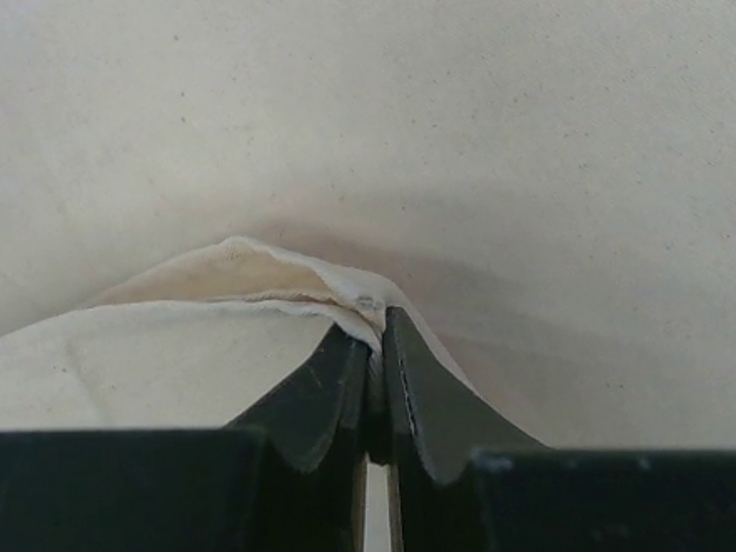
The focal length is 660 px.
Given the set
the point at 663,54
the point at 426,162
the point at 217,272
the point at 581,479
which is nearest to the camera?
the point at 581,479

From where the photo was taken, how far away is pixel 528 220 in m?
0.153

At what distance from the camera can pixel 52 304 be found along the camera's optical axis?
0.205 m

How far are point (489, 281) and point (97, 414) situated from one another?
0.130 meters

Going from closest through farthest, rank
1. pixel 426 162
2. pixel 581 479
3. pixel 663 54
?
1. pixel 581 479
2. pixel 663 54
3. pixel 426 162

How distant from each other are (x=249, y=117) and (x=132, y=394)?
91 millimetres

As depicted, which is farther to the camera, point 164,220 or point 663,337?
point 164,220

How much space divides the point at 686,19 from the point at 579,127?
0.031m

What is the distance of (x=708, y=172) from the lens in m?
0.138

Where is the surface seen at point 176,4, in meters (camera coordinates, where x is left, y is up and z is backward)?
(0.051, 0.072, -0.171)

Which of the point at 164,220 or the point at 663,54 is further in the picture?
the point at 164,220

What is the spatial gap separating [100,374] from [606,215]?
0.152 m

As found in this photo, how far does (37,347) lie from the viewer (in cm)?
20.6

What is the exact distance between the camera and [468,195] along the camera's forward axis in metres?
0.156

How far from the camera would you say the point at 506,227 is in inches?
6.09

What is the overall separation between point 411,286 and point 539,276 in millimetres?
32

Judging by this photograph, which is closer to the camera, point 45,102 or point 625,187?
point 625,187

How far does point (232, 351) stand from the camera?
184 millimetres

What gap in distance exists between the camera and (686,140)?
5.44 inches

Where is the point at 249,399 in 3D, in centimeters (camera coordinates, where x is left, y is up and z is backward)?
(3.3, -3.4, -18.6)

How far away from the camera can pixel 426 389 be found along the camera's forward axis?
96 mm

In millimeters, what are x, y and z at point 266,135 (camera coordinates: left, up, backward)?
(27, 37, -170)

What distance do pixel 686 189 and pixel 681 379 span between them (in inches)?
1.70
